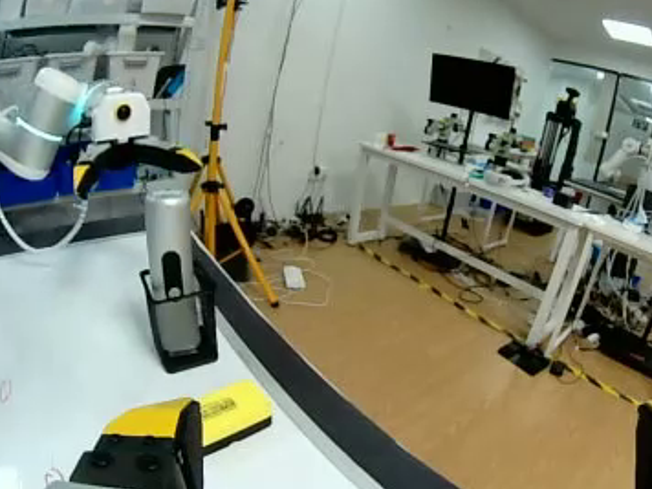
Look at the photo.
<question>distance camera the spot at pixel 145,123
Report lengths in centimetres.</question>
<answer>Its depth is about 48.0 centimetres.</answer>
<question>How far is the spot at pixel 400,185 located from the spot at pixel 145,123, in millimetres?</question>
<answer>Roughly 3494 millimetres.</answer>
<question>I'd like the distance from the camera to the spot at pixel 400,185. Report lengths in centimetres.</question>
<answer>It's about 380.2 centimetres away.</answer>
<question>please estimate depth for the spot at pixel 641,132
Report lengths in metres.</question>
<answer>Somewhere near 3.906 metres.</answer>
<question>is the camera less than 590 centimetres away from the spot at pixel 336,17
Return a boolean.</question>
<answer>True</answer>
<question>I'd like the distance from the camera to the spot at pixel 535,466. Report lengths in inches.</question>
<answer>Somewhere near 42.7 inches.</answer>
